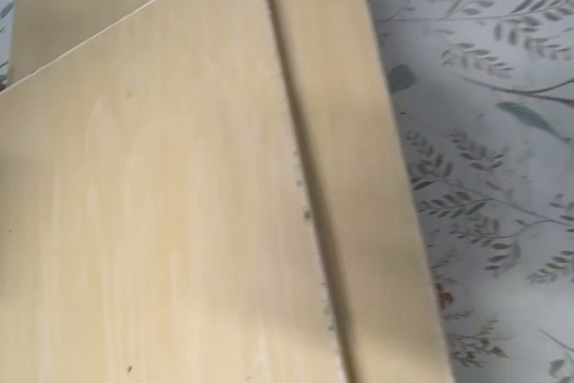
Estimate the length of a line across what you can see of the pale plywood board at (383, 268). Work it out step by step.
Actual span ≈ 4.5 cm
Edge pixels: (329, 281), (425, 259)
Apparent span = sqrt((425 - 329)^2 + (281 - 259)^2) = 98 px
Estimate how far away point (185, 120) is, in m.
0.248
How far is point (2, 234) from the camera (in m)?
0.288
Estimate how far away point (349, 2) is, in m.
0.222
